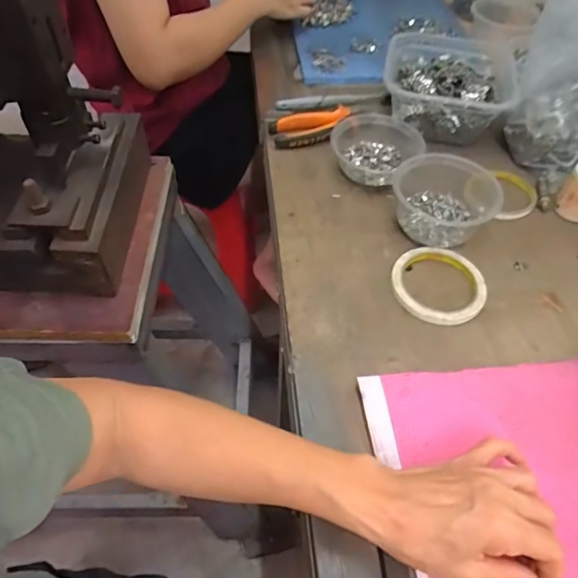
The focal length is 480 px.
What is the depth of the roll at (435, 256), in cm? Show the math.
Opposite edges: (391, 284), (486, 284)
Real size across the view ≈ 10.0 cm
Size in pixels = 486 - 391 = 95 px
Depth = focal length · real size / size in pixels = 480 · 10.0 / 95 = 50.5 cm
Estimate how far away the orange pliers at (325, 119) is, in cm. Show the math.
Opposite edges: (269, 134), (388, 95)
Real size across the view ≈ 17.6 cm
Size in pixels = √((388 - 269)² + (134 - 95)²) = 125 px
Depth = focal length · real size / size in pixels = 480 · 17.6 / 125 = 67.6 cm
